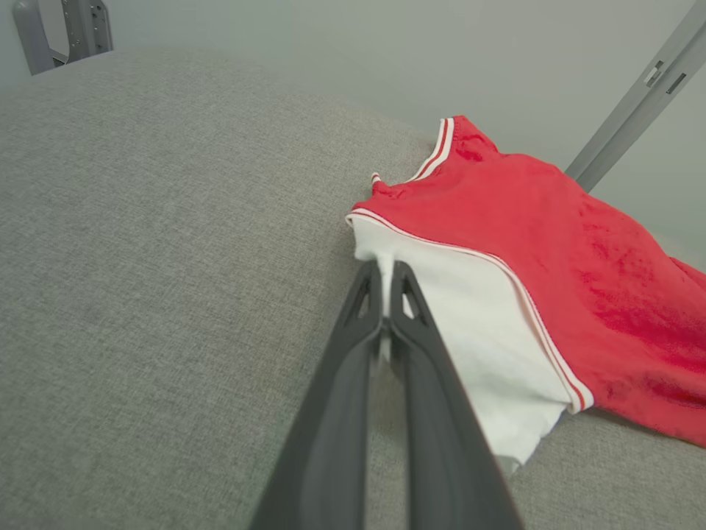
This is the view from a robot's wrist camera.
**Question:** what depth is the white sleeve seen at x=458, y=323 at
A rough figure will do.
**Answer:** about 6 inches

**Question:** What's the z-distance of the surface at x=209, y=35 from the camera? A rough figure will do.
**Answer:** about 27 inches

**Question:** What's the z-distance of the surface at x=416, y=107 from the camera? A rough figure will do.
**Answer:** about 26 inches

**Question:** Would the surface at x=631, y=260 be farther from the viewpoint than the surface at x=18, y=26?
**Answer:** no

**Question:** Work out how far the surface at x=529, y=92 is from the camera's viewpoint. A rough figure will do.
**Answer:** about 23 inches

